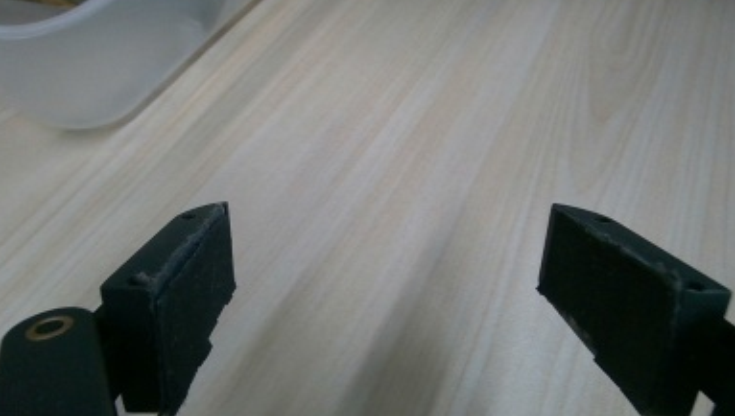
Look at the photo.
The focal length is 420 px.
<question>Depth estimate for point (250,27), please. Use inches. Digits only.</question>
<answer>7.2</answer>
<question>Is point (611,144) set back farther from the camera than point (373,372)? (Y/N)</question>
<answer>Y.</answer>
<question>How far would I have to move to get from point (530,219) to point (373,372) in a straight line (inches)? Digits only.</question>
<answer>3.2</answer>
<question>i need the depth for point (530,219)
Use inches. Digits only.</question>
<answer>6.2</answer>
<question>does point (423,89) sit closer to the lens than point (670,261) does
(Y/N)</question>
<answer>N.</answer>
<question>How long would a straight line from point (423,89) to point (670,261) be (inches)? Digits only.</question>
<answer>5.1</answer>
